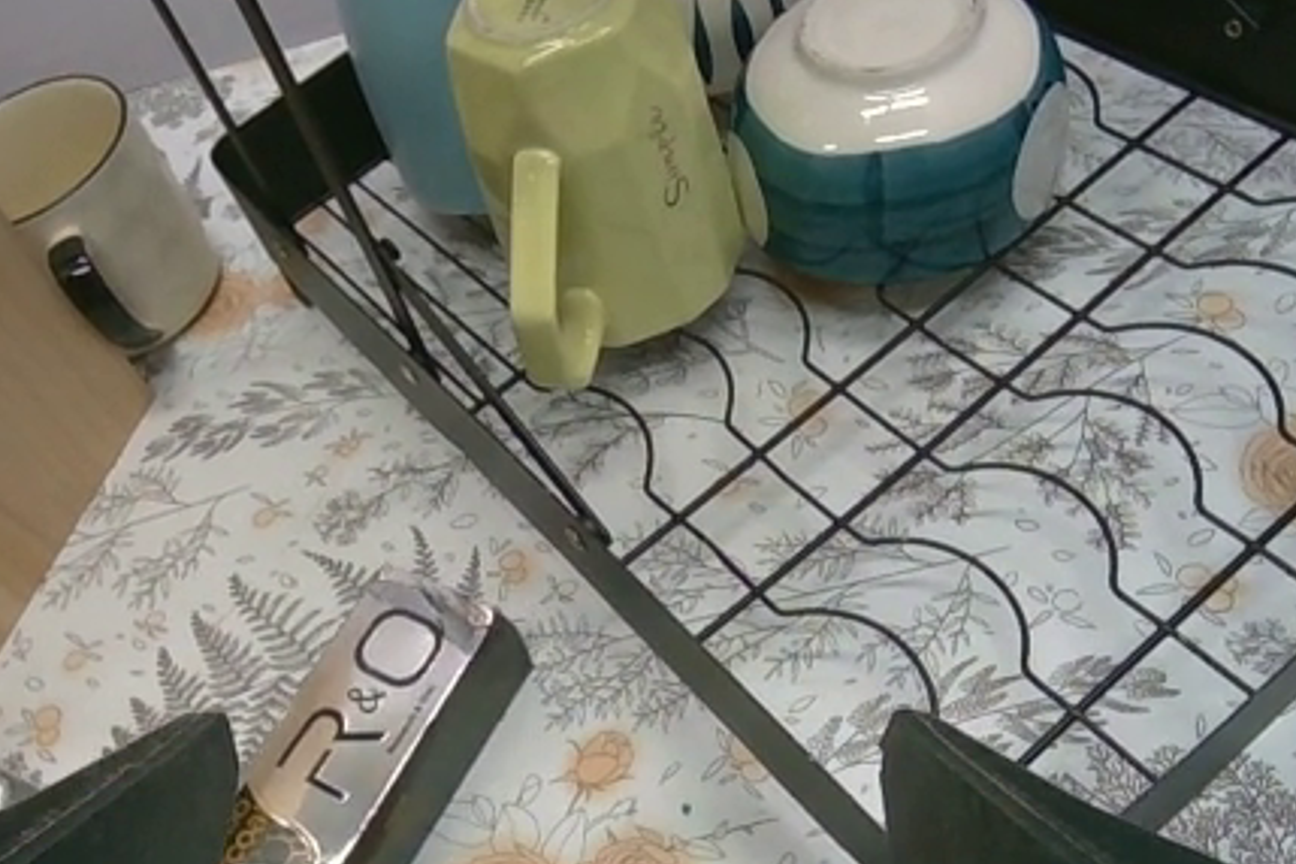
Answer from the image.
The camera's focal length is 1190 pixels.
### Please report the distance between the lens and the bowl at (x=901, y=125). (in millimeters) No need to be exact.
approx. 363 mm

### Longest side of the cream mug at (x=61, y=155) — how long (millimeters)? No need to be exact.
approx. 114 mm

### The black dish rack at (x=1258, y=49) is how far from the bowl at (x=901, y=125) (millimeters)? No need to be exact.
approx. 128 mm

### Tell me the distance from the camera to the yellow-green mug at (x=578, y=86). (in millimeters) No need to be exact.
approx. 339 mm

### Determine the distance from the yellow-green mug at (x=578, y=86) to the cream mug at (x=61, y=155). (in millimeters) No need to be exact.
approx. 244 mm

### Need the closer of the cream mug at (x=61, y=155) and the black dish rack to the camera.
the black dish rack

